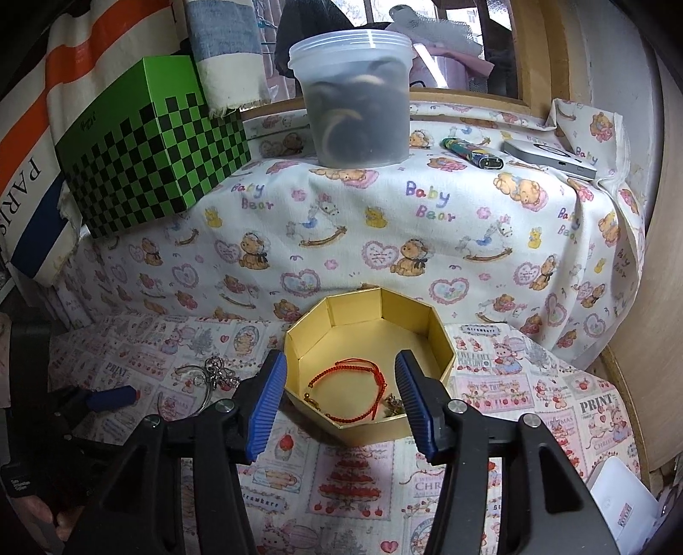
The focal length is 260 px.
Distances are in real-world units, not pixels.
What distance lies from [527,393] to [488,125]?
263 millimetres

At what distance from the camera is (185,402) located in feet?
0.632

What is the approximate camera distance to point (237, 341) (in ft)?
0.813

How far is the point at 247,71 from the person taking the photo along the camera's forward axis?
0.157 m

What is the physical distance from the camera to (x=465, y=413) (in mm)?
69

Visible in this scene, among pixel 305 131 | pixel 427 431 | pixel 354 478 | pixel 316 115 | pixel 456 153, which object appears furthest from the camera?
pixel 305 131

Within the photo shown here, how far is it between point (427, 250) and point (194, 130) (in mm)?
212

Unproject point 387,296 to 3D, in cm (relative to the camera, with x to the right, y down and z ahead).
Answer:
(3.9, 0.7, 22.4)

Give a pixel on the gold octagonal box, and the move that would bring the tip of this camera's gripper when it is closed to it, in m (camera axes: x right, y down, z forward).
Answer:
[363, 308], offset (0.019, -0.018, 0.106)

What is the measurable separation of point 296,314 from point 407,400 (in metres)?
0.179

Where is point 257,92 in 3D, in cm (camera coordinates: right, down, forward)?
(-7.4, -17.3, 17.6)

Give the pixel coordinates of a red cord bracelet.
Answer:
[354, 380]

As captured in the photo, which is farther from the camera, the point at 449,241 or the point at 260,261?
the point at 260,261

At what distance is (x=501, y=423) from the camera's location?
0.066 meters

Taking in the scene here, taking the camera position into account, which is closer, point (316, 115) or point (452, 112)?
point (316, 115)

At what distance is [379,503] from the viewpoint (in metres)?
0.123

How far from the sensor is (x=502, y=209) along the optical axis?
153mm

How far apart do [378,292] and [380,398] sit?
0.090 metres

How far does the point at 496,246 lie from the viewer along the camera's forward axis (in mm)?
172
